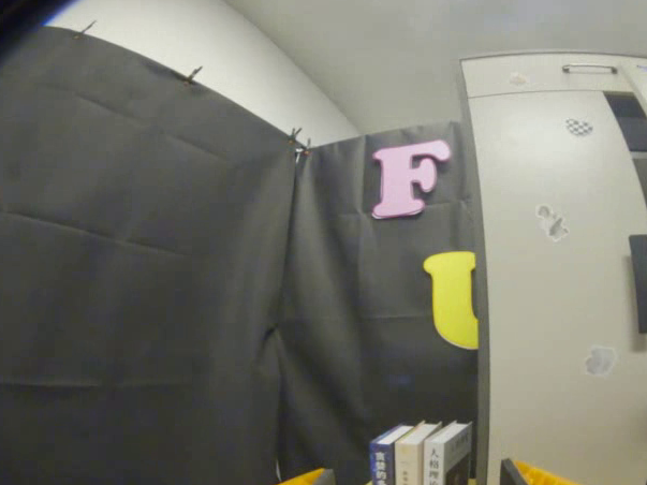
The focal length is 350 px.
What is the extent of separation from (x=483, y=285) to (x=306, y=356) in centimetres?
80.9

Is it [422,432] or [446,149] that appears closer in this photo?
[422,432]

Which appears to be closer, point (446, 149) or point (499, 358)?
point (499, 358)

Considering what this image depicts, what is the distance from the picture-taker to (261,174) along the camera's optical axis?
1.286m

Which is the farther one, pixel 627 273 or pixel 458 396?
pixel 458 396

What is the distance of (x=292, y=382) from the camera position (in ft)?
3.586

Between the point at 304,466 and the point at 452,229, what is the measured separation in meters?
1.089

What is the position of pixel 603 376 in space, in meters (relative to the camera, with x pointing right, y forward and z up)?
(0.367, 0.308, -0.192)

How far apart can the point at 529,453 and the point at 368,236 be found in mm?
928

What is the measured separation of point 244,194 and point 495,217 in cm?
90.9

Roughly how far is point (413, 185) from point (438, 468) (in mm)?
998

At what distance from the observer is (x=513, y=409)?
1.208ft

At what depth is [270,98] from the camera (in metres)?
1.998

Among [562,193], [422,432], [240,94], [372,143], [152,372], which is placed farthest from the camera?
[240,94]

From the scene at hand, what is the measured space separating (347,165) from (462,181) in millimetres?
487

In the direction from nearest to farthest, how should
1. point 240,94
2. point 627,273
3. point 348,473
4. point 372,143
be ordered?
point 627,273 < point 348,473 < point 372,143 < point 240,94

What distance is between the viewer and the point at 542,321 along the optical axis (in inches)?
15.24

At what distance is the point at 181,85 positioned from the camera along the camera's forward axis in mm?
1009

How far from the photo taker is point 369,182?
1.271 meters

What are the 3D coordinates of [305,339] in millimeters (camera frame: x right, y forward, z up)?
(-71, 1120, -367)

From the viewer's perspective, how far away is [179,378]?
2.678ft

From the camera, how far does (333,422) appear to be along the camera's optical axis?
101.6cm

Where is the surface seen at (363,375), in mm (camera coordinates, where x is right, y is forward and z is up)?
(113, 1003, -473)
